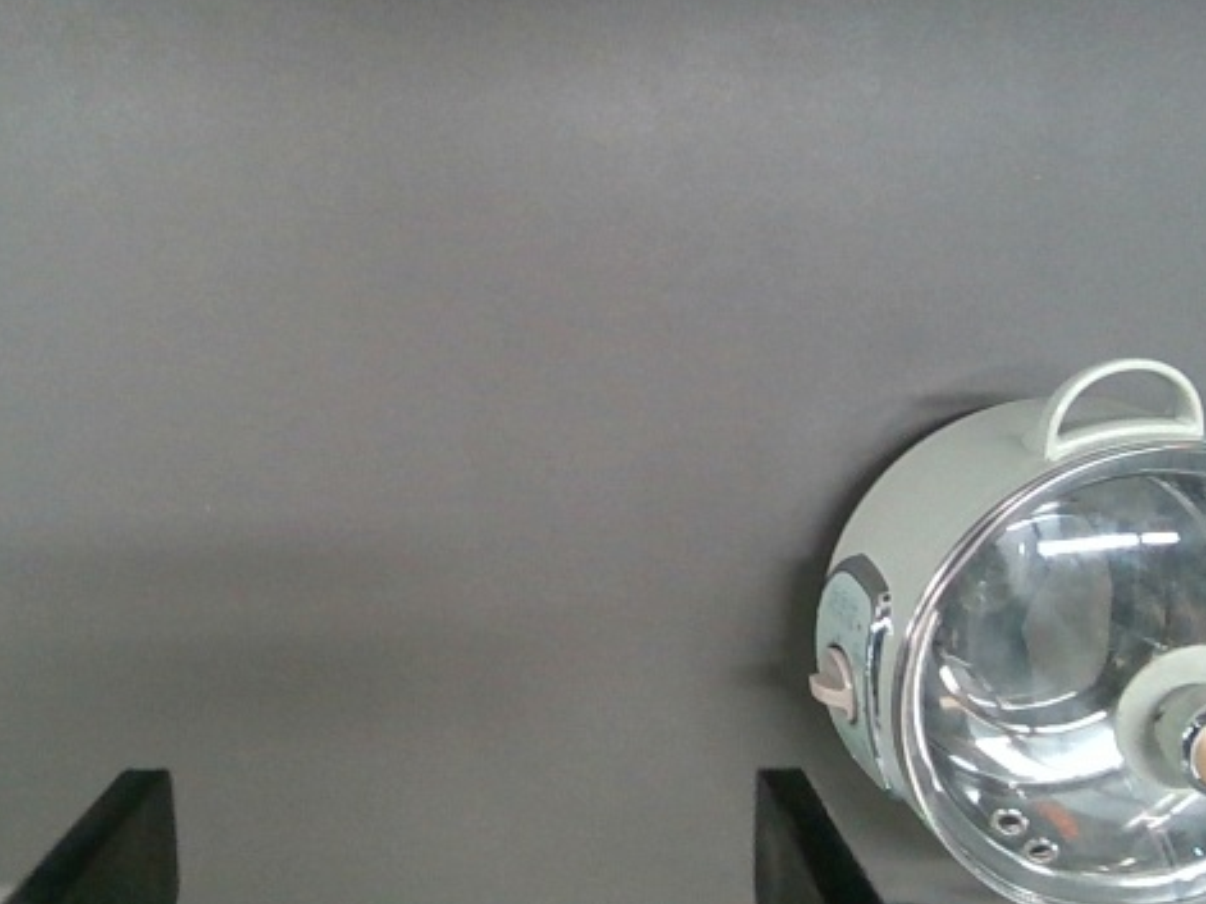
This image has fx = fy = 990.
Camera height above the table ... 56.3 centimeters.
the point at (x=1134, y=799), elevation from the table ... 10.0 centimeters.
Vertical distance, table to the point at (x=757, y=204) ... 0.0 centimeters.
